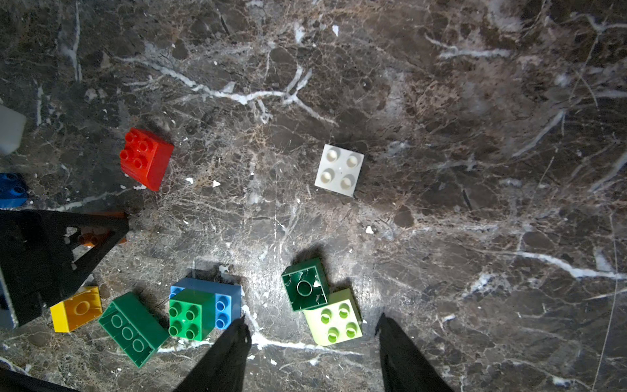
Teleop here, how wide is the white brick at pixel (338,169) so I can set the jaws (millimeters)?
32 millimeters

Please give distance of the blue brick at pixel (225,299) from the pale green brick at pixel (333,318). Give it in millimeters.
99 millimeters

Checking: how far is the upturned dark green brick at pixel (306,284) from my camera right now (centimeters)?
19.0 centimeters

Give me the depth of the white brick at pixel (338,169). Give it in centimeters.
17.1 centimeters

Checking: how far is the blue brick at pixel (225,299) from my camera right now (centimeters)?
20.2 centimeters

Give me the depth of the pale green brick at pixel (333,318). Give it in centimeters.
18.5 centimeters

